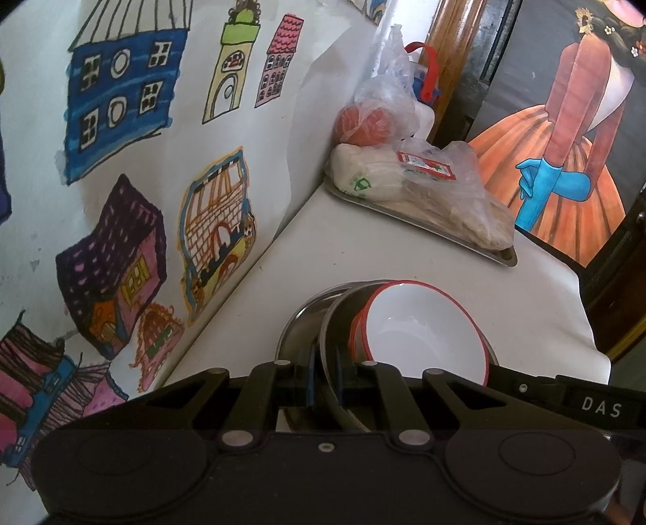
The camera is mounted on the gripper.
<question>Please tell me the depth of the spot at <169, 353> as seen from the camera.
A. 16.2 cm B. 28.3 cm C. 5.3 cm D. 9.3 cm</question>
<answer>A. 16.2 cm</answer>
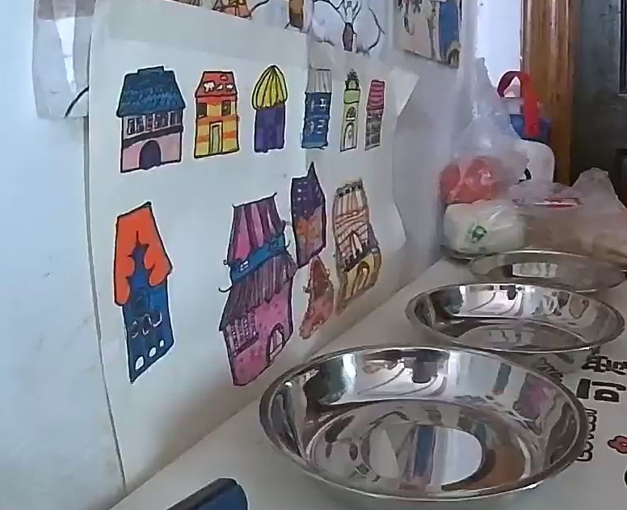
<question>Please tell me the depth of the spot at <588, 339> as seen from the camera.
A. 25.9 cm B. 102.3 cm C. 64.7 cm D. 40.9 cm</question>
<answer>D. 40.9 cm</answer>
